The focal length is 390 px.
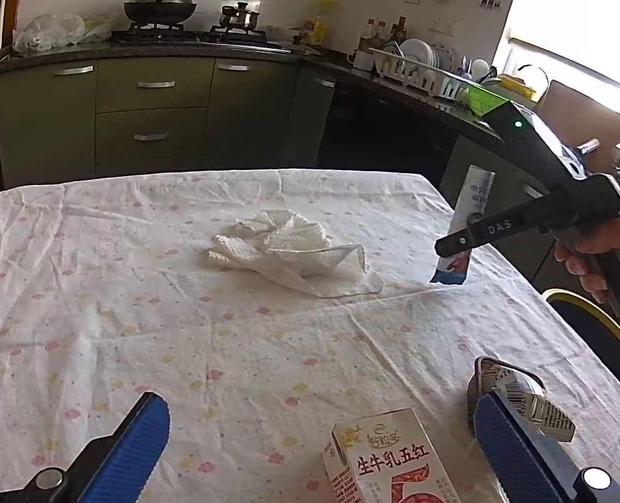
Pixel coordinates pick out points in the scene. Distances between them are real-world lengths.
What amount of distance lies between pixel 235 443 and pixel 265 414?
2.9cm

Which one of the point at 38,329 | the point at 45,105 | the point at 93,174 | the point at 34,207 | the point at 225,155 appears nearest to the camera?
the point at 38,329

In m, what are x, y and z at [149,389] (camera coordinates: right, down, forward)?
(-0.102, 0.085, 0.218)

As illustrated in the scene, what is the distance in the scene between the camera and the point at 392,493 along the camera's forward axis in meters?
0.160

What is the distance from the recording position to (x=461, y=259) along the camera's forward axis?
0.352m

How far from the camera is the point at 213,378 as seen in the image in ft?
0.780

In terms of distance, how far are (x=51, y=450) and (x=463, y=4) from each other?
1.973 meters

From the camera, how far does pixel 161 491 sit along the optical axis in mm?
165

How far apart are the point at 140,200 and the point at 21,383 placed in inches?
9.26

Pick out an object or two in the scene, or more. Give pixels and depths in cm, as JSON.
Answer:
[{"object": "table", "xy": [133, 318], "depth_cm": 26.3}, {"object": "crumpled silver wrapper", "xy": [528, 397], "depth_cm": 20.3}, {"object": "crumpled white paper towel", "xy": [287, 246], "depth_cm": 35.6}]

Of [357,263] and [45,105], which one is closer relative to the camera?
[357,263]

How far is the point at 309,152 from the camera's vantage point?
64.36 inches

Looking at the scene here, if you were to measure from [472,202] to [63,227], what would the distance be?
386 millimetres

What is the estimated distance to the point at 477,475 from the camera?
20.7 cm

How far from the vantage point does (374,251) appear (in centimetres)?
41.8

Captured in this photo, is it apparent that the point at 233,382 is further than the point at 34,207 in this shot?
No

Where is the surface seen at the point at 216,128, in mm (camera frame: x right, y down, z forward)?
(-394, -530, 1558)

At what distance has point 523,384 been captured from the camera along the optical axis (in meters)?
0.214
